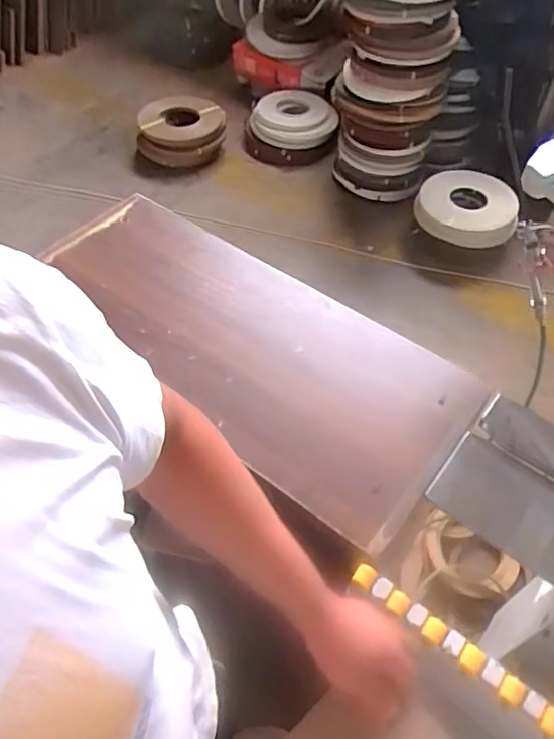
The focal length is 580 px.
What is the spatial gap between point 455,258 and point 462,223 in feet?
0.50

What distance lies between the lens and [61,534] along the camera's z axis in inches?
10.97

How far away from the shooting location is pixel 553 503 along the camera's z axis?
2.639 feet

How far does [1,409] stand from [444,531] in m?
1.58

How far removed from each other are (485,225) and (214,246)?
65.12 inches

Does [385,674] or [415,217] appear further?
[415,217]

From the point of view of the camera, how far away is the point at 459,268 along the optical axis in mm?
2428

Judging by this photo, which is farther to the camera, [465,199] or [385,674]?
[465,199]

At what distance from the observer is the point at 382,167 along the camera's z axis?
2630mm

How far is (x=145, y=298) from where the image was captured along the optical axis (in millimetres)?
1027

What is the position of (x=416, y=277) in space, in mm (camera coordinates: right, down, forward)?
(579, -383, 2422)

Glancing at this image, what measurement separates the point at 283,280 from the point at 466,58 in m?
2.01

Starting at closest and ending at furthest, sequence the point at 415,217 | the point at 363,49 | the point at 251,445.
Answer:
the point at 251,445 → the point at 363,49 → the point at 415,217

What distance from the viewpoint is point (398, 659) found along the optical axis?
1.862 feet

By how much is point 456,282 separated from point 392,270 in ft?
0.88

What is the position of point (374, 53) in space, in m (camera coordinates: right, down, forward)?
(0.369, -1.197, 2.211)

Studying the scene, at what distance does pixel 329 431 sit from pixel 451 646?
0.33 meters

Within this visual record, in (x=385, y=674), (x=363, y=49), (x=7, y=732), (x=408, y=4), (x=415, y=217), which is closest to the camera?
(x=7, y=732)

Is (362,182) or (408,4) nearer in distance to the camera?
(408,4)

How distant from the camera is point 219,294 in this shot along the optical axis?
105.4cm

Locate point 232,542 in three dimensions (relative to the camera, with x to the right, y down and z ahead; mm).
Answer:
(-42, 163, 551)

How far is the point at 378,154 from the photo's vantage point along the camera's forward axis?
2.58 meters

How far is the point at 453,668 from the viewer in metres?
0.69
